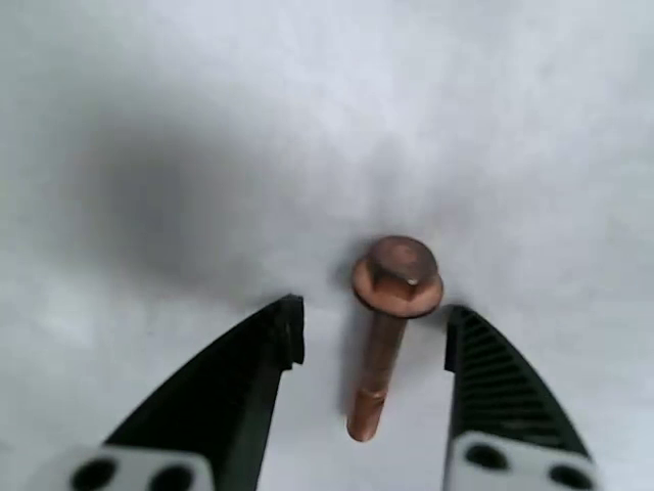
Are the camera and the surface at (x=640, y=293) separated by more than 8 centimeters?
Yes.
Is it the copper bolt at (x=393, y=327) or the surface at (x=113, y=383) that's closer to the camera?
The copper bolt at (x=393, y=327).
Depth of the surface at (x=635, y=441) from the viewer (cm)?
About 15.7 centimeters.
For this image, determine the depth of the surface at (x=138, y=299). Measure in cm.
About 13.6 centimeters.
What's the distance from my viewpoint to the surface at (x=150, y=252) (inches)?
About 5.0 inches.
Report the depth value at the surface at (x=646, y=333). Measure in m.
About 0.132 meters.
